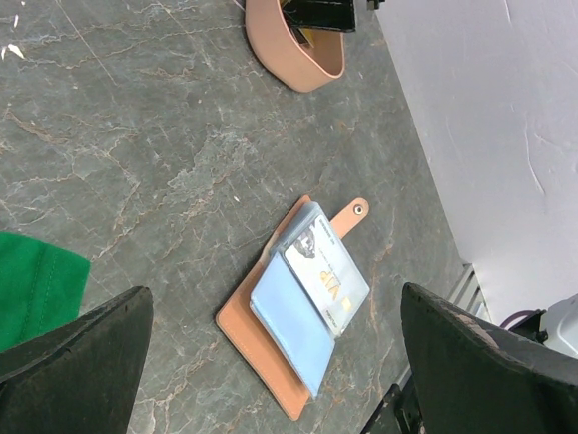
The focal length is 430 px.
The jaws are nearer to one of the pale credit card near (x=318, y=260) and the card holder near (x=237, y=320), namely the card holder.
